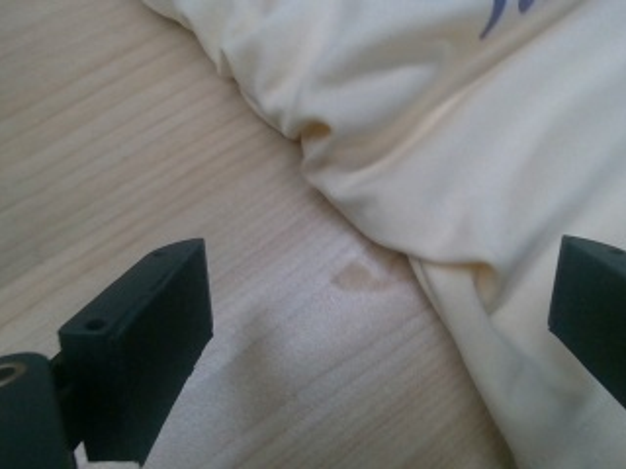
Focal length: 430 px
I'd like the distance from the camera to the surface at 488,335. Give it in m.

about 0.111 metres

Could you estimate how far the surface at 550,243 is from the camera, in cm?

about 11.5 centimetres

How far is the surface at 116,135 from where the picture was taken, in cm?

about 15.2 centimetres

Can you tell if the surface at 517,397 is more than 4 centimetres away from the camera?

yes

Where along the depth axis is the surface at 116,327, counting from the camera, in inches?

about 2.5 inches

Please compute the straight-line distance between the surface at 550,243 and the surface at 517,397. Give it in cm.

about 4.6 centimetres

